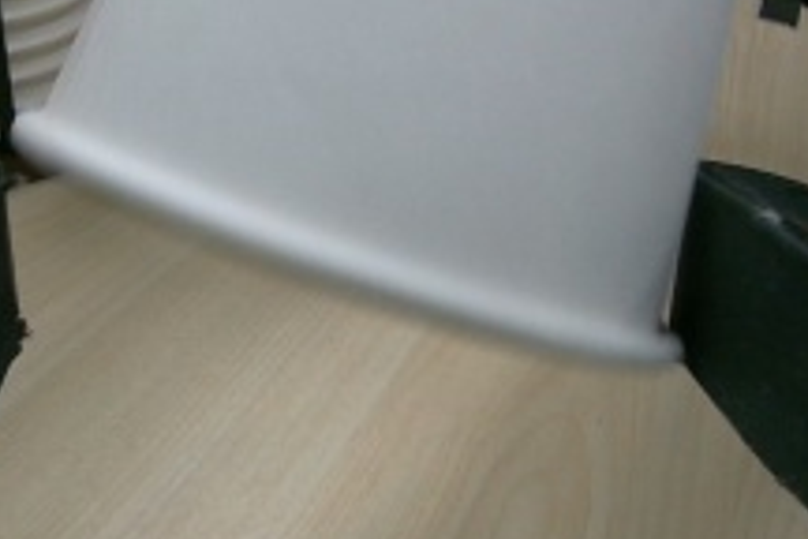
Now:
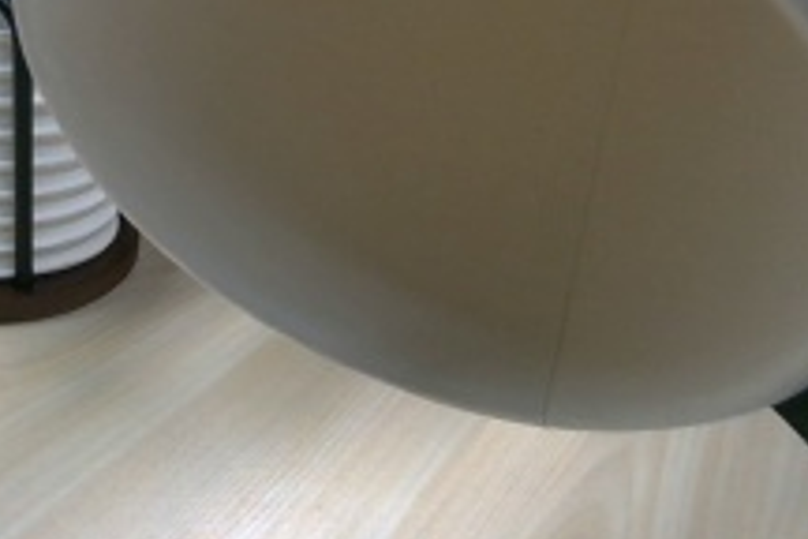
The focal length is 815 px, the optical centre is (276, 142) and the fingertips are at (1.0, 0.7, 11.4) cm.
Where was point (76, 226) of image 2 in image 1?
[56, 85]
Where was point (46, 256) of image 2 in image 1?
[28, 118]
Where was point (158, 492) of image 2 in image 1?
[145, 361]
